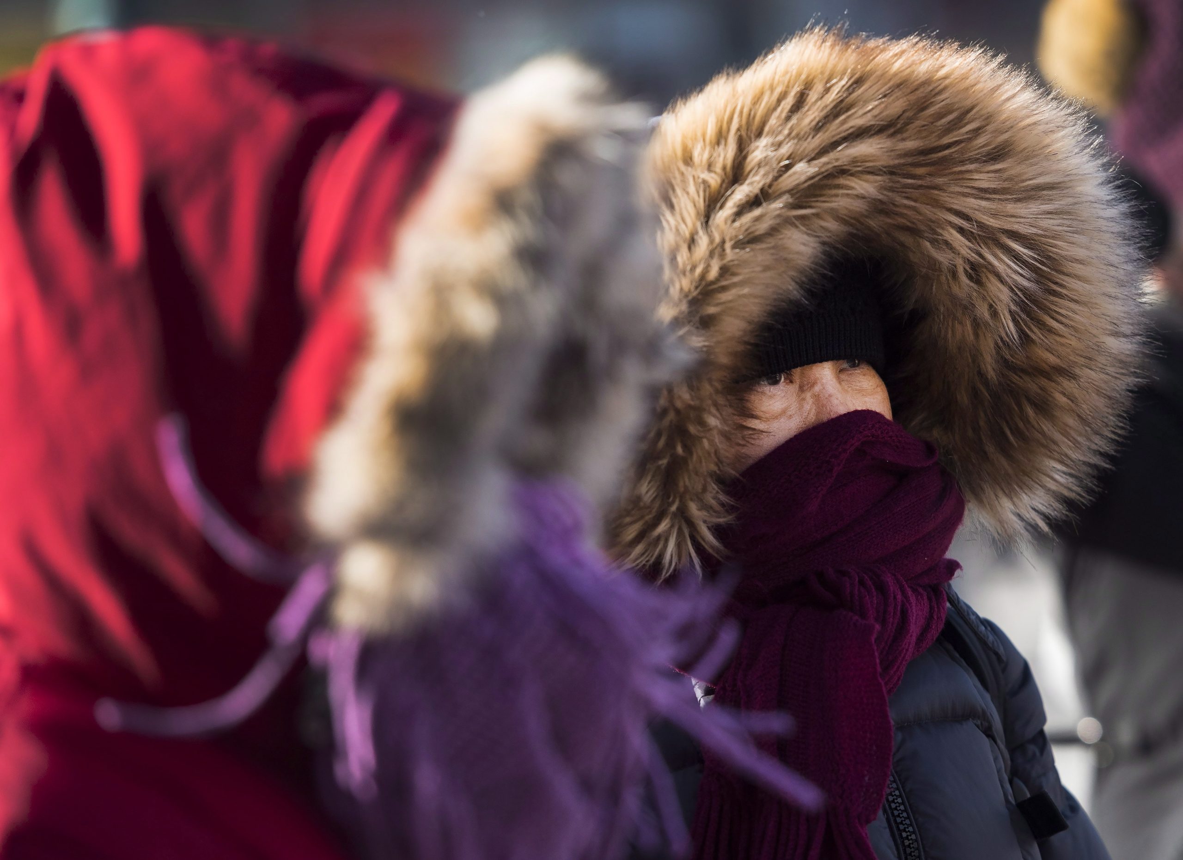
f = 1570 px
The straight-line distance between point [188, 588] and the brown fur trim at [497, 342] is 10 in.
Relative to the camera, the brown fur trim at [497, 342] sits at a depth of 40 in.
The black knit hat at [826, 322] and point [57, 286] are 29 in apart.
Of the black knit hat and point [100, 370], the one nearer the lens is point [100, 370].
Point [57, 286] sits 40 in from the camera.
The direct distance between point [135, 362] and point [100, 370] works out to 1 in.
Along the camera's viewing axis, point [135, 362] is 40 in out.
Relative to the camera, point [188, 588] sits at a depth of 40 in.
